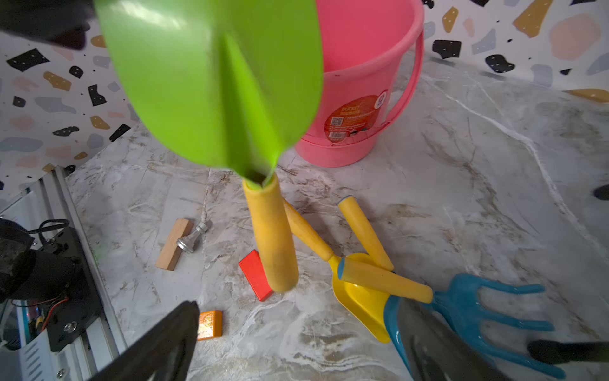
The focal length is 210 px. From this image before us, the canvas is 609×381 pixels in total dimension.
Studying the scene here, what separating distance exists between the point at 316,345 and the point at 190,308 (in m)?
0.216

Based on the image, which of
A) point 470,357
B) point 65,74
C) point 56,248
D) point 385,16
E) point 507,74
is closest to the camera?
point 470,357

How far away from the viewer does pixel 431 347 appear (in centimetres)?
7.4

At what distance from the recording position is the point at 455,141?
347mm

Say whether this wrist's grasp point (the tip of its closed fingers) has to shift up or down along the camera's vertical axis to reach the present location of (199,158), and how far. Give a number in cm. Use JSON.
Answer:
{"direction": "up", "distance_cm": 6.2}

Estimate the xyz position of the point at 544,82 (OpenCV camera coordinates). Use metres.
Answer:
(0.441, -0.180, 0.383)

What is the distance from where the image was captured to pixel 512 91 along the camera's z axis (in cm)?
37.2

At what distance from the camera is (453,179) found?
1.039ft

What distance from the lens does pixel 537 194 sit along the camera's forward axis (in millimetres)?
285

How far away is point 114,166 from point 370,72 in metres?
0.558

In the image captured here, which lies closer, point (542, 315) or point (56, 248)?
point (542, 315)

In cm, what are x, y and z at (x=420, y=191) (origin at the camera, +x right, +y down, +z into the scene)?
(17.9, 0.3, 31.7)

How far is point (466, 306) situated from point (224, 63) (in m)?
0.307

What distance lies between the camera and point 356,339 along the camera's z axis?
0.249 m

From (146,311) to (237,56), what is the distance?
1.238 feet

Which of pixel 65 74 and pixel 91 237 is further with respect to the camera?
pixel 65 74

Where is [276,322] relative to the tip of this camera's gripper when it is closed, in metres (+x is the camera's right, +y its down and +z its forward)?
(-0.031, 0.108, 0.176)

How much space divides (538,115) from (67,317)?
77.9 cm

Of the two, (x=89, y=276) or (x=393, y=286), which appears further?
(x=89, y=276)

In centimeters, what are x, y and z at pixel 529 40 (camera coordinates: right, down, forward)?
(39.3, -23.8, 36.4)

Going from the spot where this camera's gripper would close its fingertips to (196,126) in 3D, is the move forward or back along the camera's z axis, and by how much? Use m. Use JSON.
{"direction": "back", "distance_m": 0.022}

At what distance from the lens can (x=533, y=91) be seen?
363mm

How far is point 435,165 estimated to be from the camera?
333mm

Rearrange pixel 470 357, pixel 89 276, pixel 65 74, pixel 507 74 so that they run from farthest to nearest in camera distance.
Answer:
1. pixel 65 74
2. pixel 507 74
3. pixel 89 276
4. pixel 470 357

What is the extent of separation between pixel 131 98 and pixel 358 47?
358mm

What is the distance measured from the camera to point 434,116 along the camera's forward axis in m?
0.378

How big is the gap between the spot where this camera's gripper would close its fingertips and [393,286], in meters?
0.180
